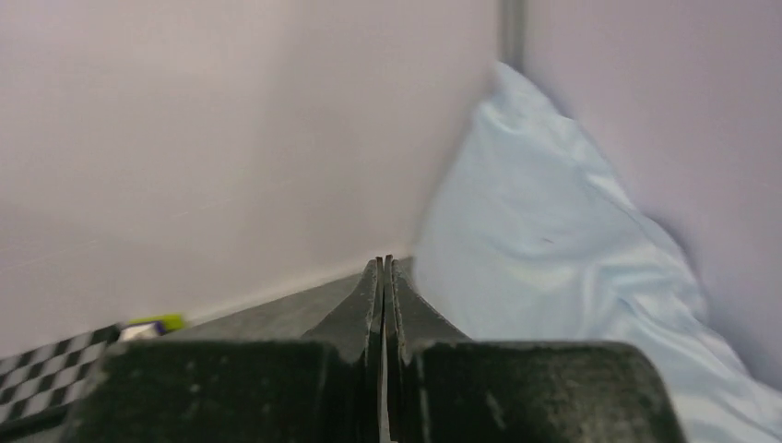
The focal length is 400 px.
how far do the fingers have to go forward to get to the blue fabric at (547, 265)
(Unit: centimeters) Tell me briefly. 15.0 cm ahead.
what's the side-to-side gap from the fingers to the blue fabric at (547, 265)
(Unit: centimeters) Tell me briefly. Estimate: 16.9 cm to the right.
